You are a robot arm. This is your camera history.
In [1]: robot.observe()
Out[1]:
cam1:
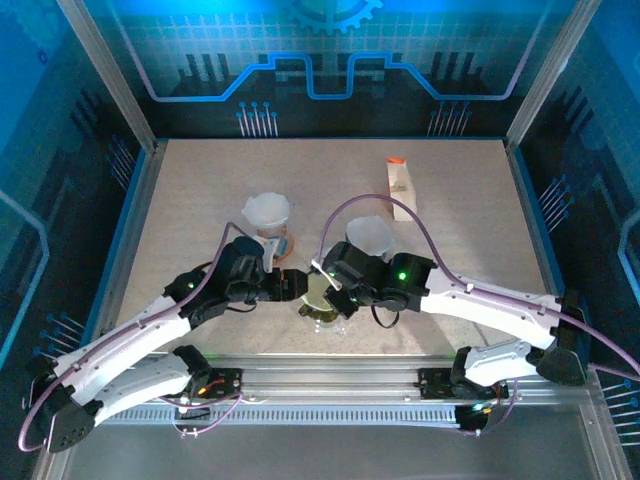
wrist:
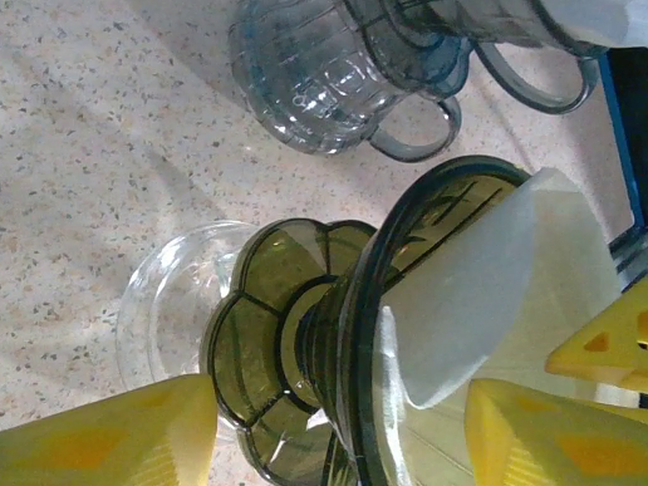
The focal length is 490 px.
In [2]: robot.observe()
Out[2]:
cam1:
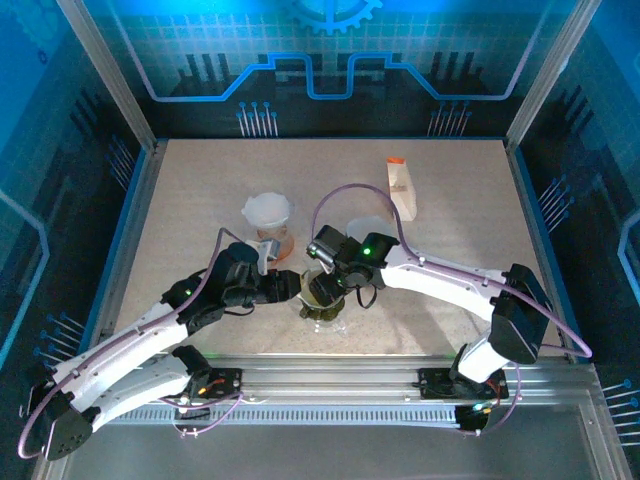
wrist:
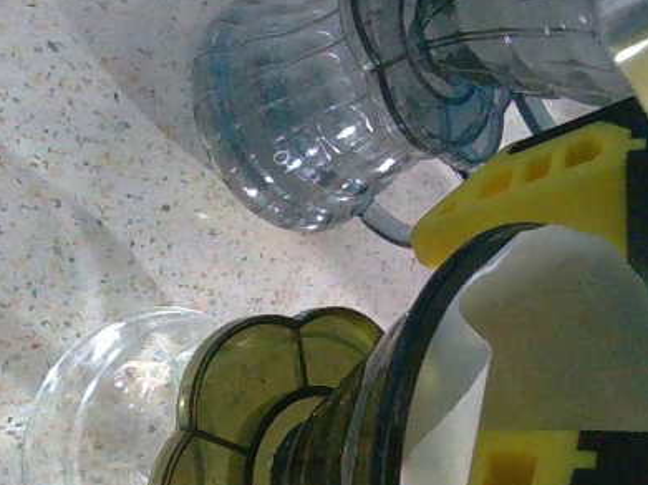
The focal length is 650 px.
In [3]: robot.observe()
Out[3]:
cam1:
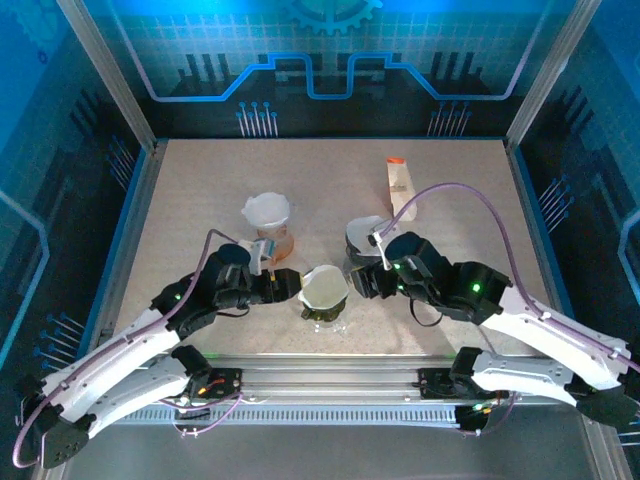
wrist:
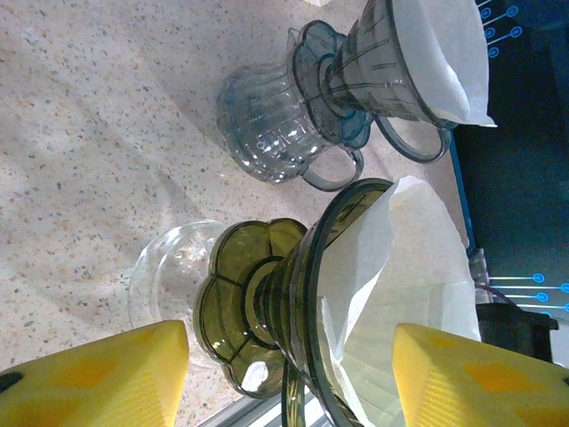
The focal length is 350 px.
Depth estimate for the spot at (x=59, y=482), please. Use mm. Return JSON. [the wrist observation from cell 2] {"estimate_mm": 216}
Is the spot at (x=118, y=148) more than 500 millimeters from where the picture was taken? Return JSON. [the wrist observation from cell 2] {"estimate": false}
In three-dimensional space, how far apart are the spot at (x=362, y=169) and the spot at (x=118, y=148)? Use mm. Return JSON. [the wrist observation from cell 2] {"estimate_mm": 98}
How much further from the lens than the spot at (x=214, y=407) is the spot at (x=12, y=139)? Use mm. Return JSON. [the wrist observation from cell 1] {"estimate_mm": 115}
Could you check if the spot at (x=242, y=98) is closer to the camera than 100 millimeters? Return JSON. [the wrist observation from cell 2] {"estimate": false}
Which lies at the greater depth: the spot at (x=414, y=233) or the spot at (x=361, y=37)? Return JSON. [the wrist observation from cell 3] {"estimate": "spot at (x=361, y=37)"}
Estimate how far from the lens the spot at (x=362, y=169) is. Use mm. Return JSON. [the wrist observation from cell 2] {"estimate_mm": 260}
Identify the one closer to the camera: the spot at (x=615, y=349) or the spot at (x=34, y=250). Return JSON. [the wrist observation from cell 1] {"estimate": "spot at (x=615, y=349)"}
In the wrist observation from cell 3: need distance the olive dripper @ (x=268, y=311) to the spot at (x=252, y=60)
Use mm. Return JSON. {"estimate_mm": 269}
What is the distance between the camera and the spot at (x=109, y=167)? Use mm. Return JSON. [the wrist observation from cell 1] {"estimate_mm": 233}
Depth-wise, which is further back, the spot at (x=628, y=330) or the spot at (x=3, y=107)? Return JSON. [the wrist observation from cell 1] {"estimate": "spot at (x=3, y=107)"}
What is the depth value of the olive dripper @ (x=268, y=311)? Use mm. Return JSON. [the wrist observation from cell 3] {"estimate_mm": 156}
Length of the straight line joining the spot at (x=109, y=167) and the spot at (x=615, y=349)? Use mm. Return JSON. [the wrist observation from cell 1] {"estimate_mm": 217}
